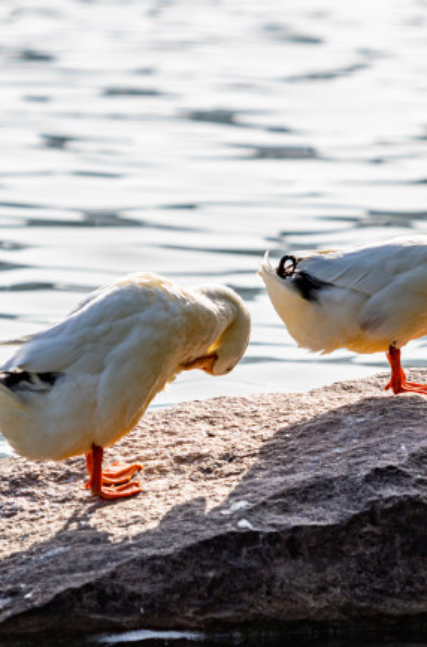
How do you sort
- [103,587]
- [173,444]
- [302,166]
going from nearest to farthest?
[103,587] < [173,444] < [302,166]

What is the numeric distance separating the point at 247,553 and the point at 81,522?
970mm

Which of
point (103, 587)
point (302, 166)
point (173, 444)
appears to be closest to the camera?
point (103, 587)

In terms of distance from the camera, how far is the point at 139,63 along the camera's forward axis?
124ft

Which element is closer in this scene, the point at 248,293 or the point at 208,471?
the point at 208,471

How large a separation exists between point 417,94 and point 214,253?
11.3 metres

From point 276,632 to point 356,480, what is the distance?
704mm

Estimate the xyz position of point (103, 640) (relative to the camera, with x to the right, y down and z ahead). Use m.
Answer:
(-0.38, 1.09, 11.78)

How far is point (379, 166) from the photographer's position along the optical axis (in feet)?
95.6

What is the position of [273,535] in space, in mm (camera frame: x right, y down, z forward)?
(212, 743, 12028)

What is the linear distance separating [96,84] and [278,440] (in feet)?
71.9

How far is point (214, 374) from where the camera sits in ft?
47.9

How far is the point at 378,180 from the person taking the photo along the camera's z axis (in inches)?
1109

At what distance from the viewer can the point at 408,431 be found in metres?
13.1

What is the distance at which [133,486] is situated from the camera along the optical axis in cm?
1331

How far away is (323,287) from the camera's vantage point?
14.5 metres

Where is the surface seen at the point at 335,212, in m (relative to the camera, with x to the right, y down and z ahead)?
(0.92, -0.84, 26.04)

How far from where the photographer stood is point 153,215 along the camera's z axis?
85.4 feet

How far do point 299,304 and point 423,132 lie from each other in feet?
56.9

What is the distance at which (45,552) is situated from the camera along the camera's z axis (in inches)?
483

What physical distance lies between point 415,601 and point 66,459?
7.89ft

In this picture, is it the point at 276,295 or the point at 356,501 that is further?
the point at 276,295
